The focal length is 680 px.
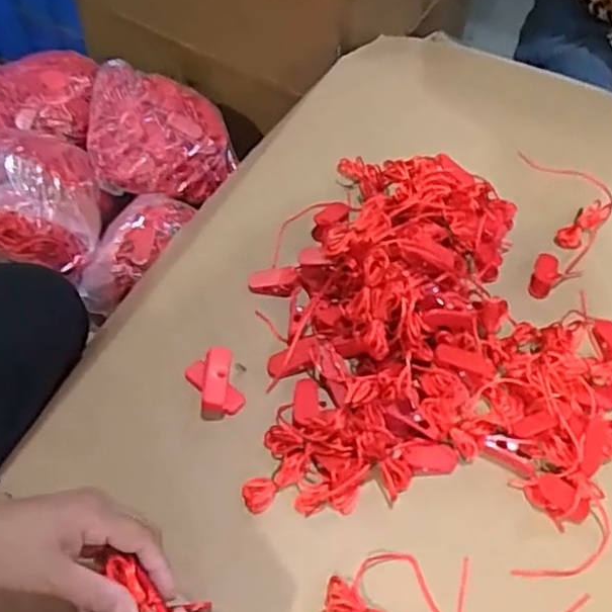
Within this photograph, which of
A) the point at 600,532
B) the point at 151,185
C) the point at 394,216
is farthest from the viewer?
the point at 151,185

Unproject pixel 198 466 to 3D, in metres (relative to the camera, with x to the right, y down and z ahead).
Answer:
(-0.090, 0.135, 0.571)

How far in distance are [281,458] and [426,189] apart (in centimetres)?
28.2

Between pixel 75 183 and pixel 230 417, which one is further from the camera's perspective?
pixel 75 183

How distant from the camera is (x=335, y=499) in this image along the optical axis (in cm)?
53.8

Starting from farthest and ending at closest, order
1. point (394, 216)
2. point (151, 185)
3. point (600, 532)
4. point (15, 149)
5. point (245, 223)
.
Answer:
point (151, 185), point (15, 149), point (245, 223), point (394, 216), point (600, 532)

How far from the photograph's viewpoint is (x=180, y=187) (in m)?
0.920

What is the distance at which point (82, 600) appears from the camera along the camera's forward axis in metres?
0.398

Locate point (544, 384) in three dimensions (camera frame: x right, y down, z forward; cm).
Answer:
(20.0, 6.6, 56.7)

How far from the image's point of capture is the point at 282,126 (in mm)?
843

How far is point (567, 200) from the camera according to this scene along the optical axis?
0.707m

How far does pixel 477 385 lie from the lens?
576 millimetres

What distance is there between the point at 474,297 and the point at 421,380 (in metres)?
0.111

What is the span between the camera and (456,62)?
87.2 centimetres

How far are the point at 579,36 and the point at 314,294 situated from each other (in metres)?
0.606

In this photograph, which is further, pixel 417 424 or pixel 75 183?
pixel 75 183

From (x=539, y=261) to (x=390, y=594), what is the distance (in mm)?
340

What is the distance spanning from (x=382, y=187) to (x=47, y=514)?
1.468 ft

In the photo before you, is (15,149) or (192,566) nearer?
(192,566)

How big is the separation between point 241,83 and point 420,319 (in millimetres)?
718

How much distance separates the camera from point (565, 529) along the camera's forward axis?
20.90 inches

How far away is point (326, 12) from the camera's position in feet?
3.154

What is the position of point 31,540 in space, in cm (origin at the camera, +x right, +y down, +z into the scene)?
(-16.1, 13.8, 40.0)
